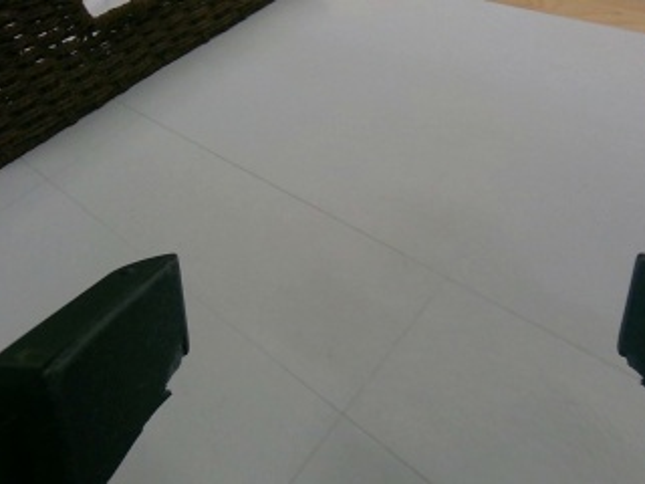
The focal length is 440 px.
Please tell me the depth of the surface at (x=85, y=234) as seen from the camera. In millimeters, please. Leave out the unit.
315
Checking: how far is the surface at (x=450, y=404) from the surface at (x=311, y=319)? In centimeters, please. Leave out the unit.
8.4
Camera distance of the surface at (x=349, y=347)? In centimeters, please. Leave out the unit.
22.6
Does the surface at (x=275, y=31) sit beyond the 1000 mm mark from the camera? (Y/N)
N
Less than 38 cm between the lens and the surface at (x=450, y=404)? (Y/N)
Y
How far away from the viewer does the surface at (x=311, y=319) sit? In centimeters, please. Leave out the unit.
24.0
